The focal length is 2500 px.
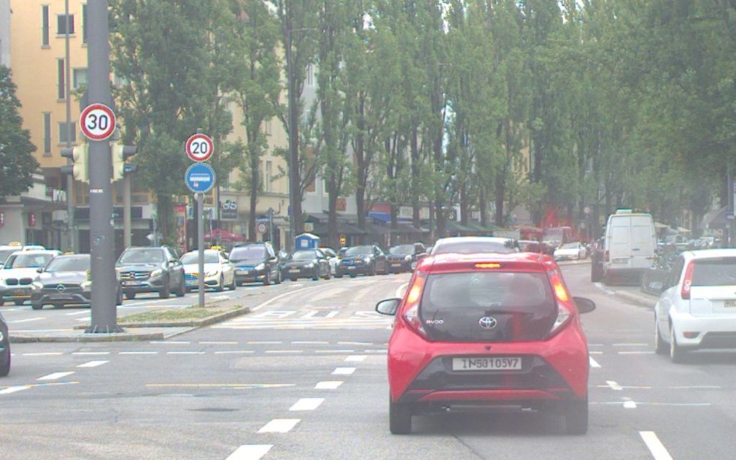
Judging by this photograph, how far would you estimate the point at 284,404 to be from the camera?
24281 mm

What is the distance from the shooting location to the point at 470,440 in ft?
64.0

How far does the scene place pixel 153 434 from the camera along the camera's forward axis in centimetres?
2033

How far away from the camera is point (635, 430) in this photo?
2077cm

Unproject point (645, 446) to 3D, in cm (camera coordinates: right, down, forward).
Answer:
(212, 164, 1904)

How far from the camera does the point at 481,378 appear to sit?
63.6 feet

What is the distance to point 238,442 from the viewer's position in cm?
1951

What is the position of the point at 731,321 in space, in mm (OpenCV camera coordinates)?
(4535, 1134, 31011)

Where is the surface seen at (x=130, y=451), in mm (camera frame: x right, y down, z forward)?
(-1790, 1658, 18931)

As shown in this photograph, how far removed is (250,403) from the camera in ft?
80.6

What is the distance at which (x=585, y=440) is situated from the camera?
1957cm

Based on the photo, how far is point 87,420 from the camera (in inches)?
882
